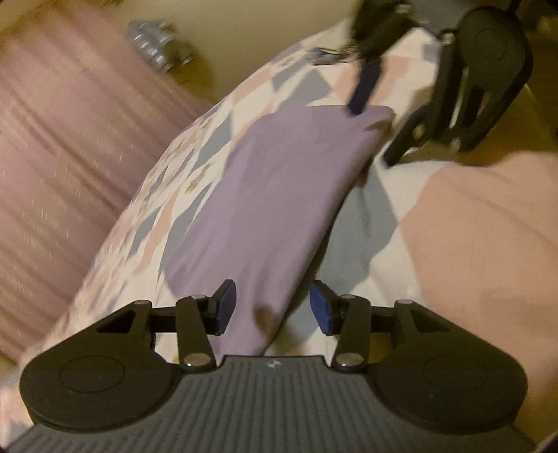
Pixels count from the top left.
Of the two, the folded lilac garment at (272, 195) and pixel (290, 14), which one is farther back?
pixel (290, 14)
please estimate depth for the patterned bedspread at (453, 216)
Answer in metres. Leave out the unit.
0.105
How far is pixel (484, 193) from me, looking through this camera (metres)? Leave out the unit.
0.098
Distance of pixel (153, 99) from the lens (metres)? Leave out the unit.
1.974
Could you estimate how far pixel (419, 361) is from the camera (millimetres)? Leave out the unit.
52
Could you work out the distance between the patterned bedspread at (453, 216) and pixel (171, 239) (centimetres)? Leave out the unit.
41.1
